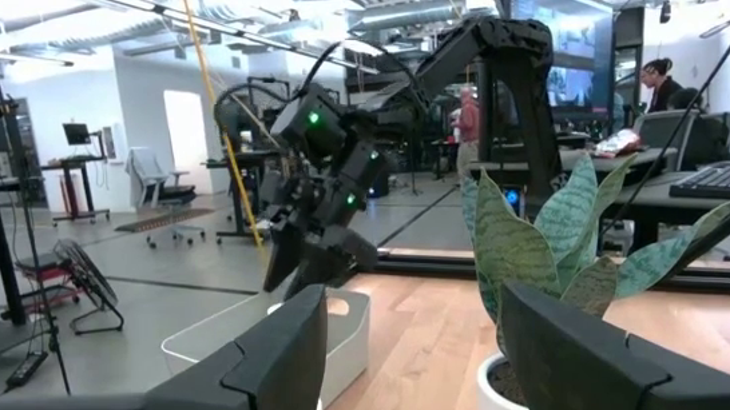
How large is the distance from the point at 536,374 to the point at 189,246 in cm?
479.1

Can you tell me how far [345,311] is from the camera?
21.03 inches

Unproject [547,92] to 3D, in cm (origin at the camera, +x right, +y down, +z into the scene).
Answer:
(26.9, -16.5, 63.9)

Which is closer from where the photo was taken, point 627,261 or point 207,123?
point 627,261

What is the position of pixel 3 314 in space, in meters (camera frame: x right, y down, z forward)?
(-2.214, 0.672, 2.621)

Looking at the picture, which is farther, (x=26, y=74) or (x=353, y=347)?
(x=26, y=74)

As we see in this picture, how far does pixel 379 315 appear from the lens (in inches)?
24.69

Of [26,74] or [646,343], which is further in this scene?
[26,74]

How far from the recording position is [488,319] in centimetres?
59.3

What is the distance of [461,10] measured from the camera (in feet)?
17.608

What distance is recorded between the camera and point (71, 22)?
527.6 centimetres

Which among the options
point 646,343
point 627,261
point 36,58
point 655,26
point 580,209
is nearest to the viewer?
point 646,343

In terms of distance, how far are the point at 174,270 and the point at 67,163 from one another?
2920 millimetres

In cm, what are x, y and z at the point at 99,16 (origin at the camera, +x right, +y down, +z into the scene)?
(-321.3, -228.0, 531.0)

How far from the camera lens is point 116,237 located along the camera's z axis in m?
5.079

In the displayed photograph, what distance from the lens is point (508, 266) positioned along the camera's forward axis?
0.272m

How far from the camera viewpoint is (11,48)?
526.1cm

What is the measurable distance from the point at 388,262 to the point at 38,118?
6.401 meters

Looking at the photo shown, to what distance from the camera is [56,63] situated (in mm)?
5506

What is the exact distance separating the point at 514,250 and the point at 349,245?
0.637 feet

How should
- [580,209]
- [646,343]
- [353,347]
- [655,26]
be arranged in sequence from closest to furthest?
[646,343]
[580,209]
[353,347]
[655,26]

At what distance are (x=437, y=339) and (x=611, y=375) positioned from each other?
508mm

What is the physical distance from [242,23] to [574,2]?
5.038 meters
